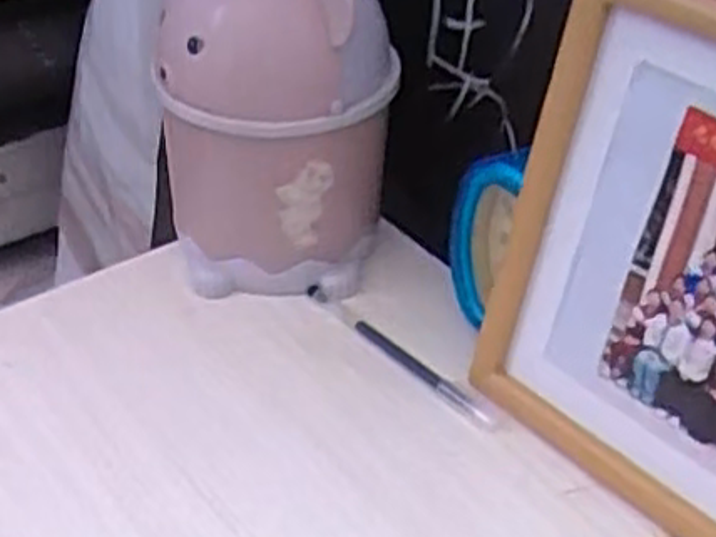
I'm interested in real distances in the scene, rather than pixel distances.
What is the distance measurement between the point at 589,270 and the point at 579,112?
7.5 centimetres

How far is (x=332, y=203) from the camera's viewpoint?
60.5 centimetres

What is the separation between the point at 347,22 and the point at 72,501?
27.8 centimetres

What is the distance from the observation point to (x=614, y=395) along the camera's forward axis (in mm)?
531

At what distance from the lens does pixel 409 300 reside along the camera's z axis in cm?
65.7

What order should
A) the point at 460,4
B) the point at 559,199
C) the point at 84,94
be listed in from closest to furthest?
1. the point at 559,199
2. the point at 460,4
3. the point at 84,94

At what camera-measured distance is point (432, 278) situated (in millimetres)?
661

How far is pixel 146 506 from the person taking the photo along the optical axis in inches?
20.16

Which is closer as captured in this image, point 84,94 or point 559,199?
point 559,199

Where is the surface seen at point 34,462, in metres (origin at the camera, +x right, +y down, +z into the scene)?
(-0.164, 0.099, 0.536)

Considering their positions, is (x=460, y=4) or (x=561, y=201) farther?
(x=460, y=4)

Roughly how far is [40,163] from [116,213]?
120 mm

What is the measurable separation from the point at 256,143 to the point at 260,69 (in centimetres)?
3.9

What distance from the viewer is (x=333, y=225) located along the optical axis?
2.019 ft

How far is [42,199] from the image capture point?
33.28 inches

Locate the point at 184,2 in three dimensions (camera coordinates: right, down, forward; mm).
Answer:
(-96, -147, 590)

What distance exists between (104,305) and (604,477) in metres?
0.296

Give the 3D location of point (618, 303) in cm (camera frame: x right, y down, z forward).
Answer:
(12.0, 1.6, 51.7)

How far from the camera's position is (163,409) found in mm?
563

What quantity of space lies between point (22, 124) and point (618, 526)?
50.5cm

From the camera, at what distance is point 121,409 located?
0.564 meters

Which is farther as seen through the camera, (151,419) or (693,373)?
(151,419)

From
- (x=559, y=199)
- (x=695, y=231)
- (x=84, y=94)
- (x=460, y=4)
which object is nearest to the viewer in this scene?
(x=695, y=231)
